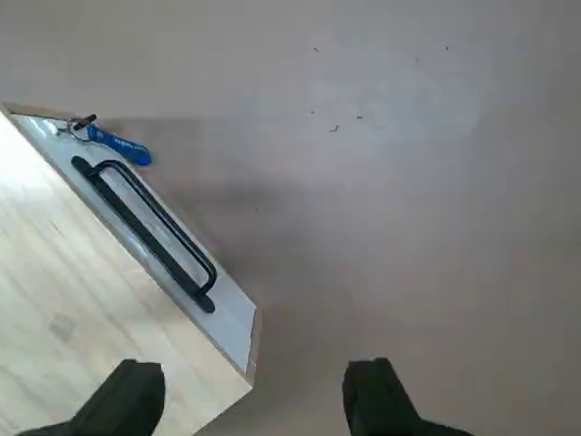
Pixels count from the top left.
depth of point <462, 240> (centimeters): 60.0
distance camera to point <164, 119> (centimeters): 56.4
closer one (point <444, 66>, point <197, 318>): point <197, 318>
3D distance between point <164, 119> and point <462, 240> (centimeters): 43.8
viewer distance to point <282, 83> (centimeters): 56.2
